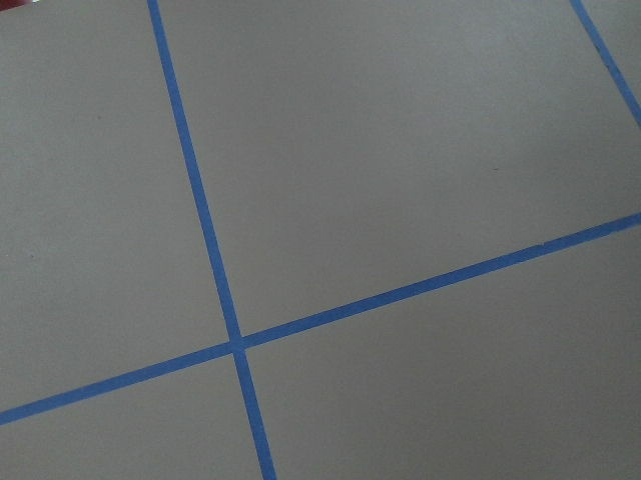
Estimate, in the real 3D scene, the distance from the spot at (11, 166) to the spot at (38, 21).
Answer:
16.1 cm
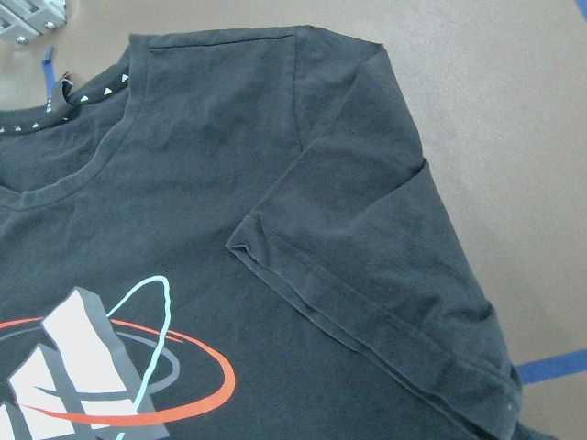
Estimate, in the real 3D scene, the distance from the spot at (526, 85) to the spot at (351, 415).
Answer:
22.0 cm
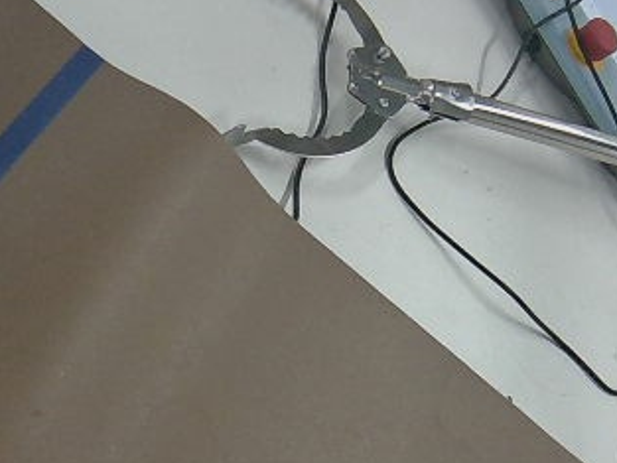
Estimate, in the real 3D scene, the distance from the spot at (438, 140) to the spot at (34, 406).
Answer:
39.0 cm
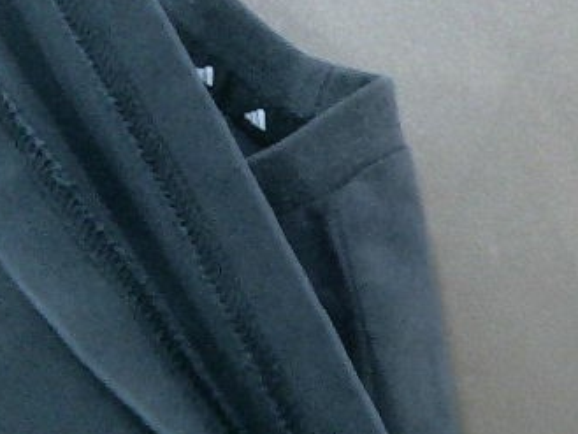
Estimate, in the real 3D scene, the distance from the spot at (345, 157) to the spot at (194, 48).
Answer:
4.8 cm
